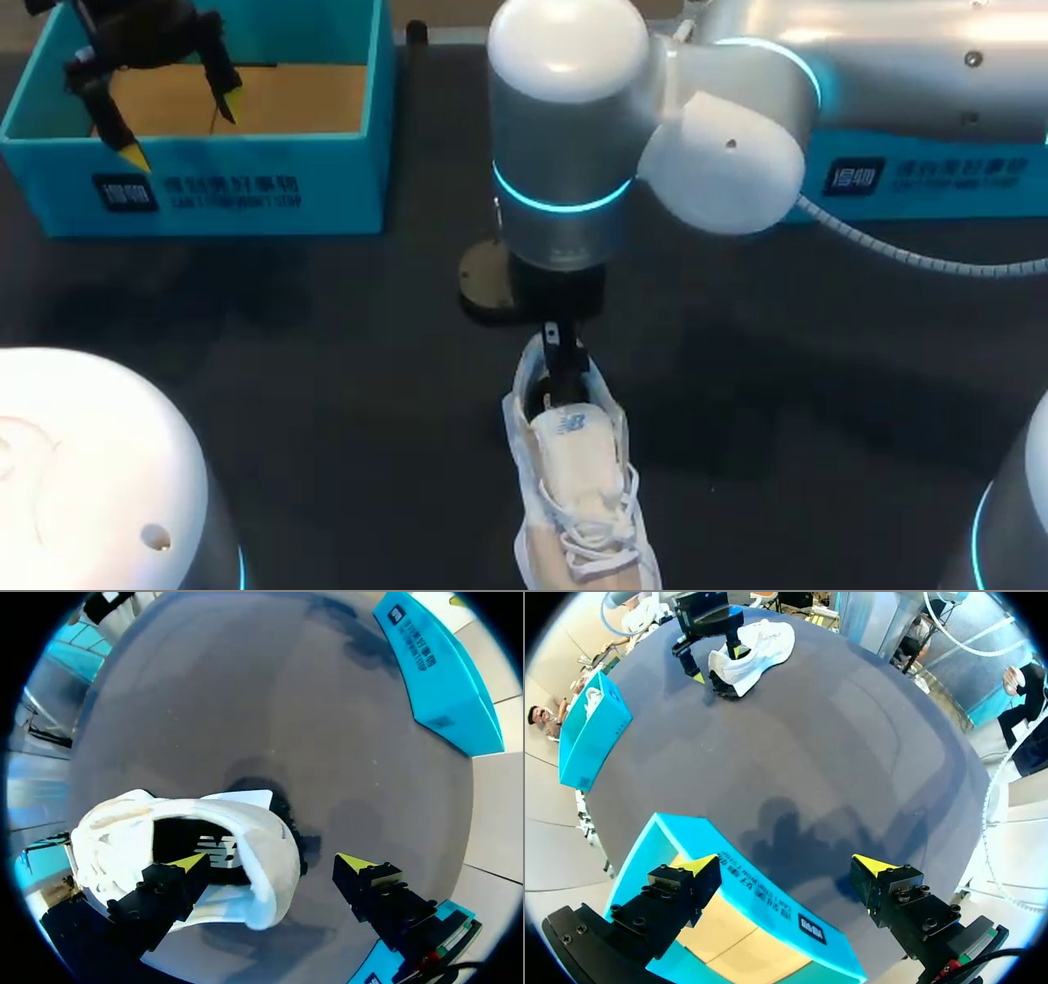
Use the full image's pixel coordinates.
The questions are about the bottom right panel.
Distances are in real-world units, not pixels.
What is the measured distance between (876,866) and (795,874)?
23.5cm

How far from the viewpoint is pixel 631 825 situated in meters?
0.313

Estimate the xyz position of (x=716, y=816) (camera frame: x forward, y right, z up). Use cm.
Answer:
(31.7, -12.9, -5.2)

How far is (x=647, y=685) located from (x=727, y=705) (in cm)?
36.2

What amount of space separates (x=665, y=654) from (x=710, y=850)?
2.350 feet

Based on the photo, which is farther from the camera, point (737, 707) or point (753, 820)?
point (737, 707)

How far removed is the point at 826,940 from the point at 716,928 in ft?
0.720

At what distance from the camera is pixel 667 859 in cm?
26.9

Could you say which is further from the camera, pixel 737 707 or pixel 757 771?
pixel 737 707

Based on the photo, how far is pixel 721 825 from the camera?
0.314 metres

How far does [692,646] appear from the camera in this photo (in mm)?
428

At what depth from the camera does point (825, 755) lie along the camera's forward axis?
33.7 centimetres

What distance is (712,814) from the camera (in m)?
0.318

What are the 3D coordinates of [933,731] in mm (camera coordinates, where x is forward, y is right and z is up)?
(351, 389, 150)

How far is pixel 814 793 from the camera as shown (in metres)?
0.324

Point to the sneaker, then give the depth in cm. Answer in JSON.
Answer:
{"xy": [757, 647], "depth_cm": 30.7}

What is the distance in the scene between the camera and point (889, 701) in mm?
365

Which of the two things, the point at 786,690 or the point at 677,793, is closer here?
the point at 677,793
